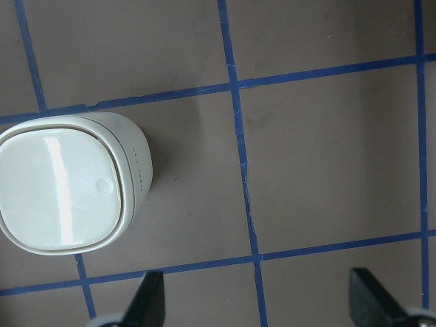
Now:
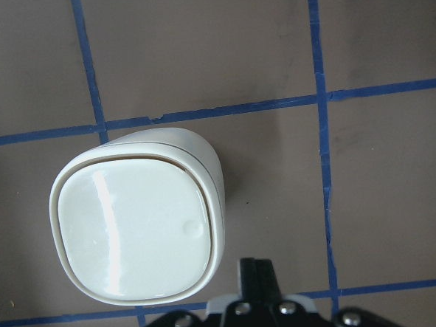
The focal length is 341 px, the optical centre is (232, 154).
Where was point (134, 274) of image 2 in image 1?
[58, 227]
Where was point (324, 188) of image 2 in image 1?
[241, 164]
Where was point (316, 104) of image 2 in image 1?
[229, 91]
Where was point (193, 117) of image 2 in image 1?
[124, 104]
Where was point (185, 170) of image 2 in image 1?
[97, 138]
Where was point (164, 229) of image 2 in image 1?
[81, 188]
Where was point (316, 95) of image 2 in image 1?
[229, 83]
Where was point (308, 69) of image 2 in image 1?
[221, 61]
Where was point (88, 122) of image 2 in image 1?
[32, 110]
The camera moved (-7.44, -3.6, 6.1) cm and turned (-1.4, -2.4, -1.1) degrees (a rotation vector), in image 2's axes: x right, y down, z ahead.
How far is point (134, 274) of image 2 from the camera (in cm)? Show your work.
Same point in image 1: (58, 227)
Lens distortion: small
With the camera's turn undone = (58, 227) rotated by (1.4, 2.4, 1.1) degrees = (75, 214)
Disparity in y = 214 - 274 = -60 px
Pixels from centre = 214 - 154 = 60 px
Depth = (focal length · move down - pixels from centre · move ahead) / disparity = (341 · (-3.6) - 60 · 6.1) / (-60) = (-1227.6 - 366) / (-60) = -1593.6 / (-60) = 26.6 cm
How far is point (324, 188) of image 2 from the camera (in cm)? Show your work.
Same point in image 1: (241, 164)
Lens distortion: small
With the camera's turn undone = (241, 164) rotated by (1.4, 2.4, 1.1) degrees = (255, 156)
Disparity in x = 255 - 324 = -69 px
Pixels from centre = 255 - 232 = 23 px
Depth = (focal length · move right - pixels from centre · move ahead) / disparity = (341 · (-7.44) - 23 · 6.1) / (-69) = (-2537.04 - 140.3) / (-69) = -2677.34 / (-69) = 38.8 cm
